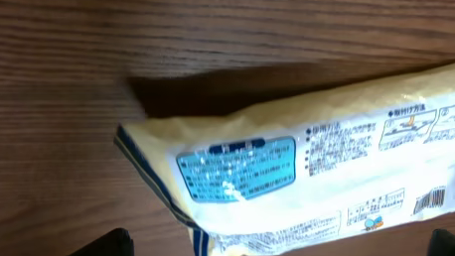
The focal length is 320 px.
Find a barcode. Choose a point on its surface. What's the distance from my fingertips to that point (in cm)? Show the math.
Where the fingertips would meet: pixel (270, 246), depth ≈ 9.5 cm
Barcode: pixel (432, 200), depth ≈ 24.4 cm
Ahead = object depth - fingertip depth = 24.4 - 9.5 = 14.9 cm
Right of the fingertips ≈ 12.2 cm
Down from the fingertips ≈ 1.8 cm
Total distance = sqrt(ahead^2 + right^2 + down^2) = sqrt(14.9^2 + 12.2^2 + 1.8^2) = 19.3 cm
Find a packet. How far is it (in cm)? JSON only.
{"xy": [326, 166], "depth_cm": 18.2}
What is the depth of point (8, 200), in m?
0.20
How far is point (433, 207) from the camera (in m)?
0.25
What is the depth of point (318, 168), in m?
0.18
